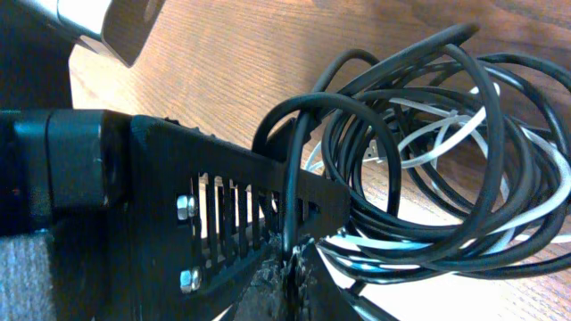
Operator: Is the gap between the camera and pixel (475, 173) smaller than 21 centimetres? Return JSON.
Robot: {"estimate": true}
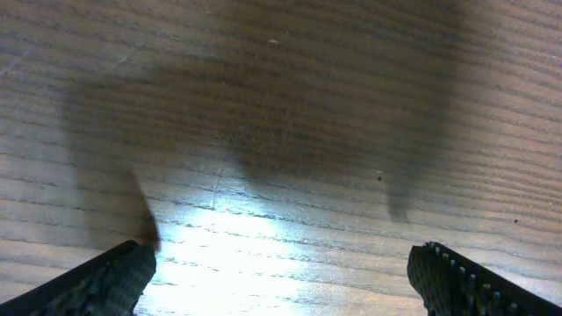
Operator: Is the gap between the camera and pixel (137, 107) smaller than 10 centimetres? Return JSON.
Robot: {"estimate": true}
